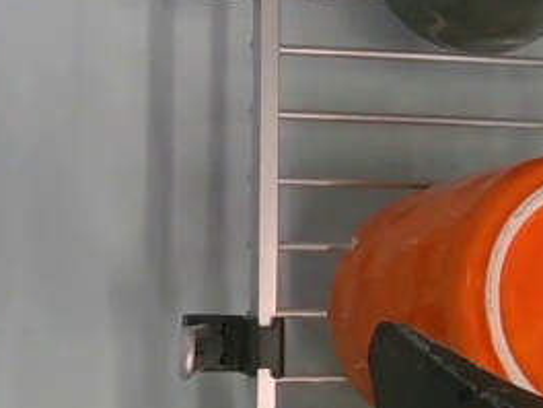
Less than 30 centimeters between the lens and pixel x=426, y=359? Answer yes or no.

yes

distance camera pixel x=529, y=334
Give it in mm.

About 220 millimeters.

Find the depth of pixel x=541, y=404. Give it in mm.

Approximately 109 millimeters.

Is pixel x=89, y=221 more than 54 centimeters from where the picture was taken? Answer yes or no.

no

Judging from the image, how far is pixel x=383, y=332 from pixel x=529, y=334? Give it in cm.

It's about 8.6 centimeters.

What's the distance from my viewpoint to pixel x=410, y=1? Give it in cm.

About 29.7 centimeters.

